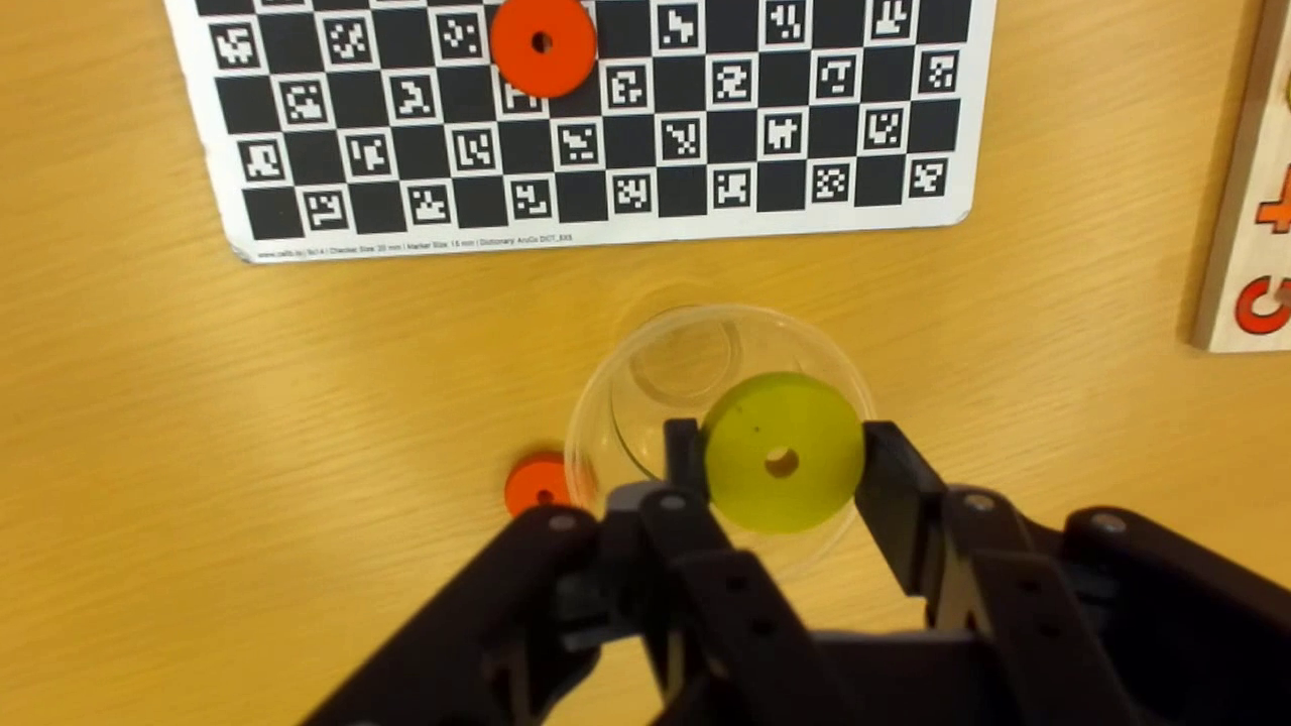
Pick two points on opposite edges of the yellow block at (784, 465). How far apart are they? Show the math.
Physical size ~ 3.8 cm
Edge pixels: (776, 372), (791, 532)
Apparent size = sqrt((791 - 776)**2 + (532 - 372)**2) = 161 px
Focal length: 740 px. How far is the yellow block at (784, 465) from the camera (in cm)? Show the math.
Depth = focal length * physical size / apparent size = 740 * 3.8 / 161 = 17.5 cm
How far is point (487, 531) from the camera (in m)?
0.347
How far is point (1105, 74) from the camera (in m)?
0.297
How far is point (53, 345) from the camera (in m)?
0.308
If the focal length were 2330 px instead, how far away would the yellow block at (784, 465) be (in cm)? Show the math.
Depth = focal length * physical size / apparent size = 2330 * 3.8 / 161 = 55.0 cm
